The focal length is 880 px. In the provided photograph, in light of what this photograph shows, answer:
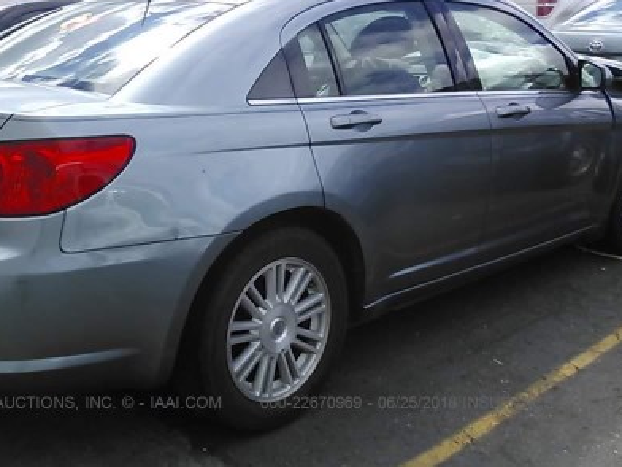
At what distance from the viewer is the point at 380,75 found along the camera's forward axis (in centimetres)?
371

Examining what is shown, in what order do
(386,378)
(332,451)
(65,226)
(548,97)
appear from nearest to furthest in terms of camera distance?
(65,226), (332,451), (386,378), (548,97)

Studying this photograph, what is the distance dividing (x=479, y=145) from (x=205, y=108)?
1522mm

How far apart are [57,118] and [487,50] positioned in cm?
239

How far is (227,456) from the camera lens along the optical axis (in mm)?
3155

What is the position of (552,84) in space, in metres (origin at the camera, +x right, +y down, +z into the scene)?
(1.26, -0.77, 4.68)

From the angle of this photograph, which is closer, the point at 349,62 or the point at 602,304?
the point at 349,62

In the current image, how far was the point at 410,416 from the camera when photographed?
3521 mm

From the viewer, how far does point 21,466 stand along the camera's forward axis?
3.03 meters

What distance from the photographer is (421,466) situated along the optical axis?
3.16 meters

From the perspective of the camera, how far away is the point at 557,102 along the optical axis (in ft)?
15.1

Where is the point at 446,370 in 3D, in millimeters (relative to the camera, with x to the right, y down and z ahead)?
(592, 601, 3929)

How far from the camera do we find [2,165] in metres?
2.65

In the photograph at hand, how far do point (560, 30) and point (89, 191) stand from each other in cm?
675

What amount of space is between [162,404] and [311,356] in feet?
2.00

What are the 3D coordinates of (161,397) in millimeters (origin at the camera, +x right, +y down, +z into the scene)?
(-583, 638, 3406)

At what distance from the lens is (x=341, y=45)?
3557mm

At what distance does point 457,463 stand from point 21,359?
157cm

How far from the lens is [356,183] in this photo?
3400mm

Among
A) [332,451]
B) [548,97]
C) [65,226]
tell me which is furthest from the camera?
[548,97]

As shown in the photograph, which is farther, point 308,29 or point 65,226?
point 308,29

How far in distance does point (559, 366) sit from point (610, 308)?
85 centimetres
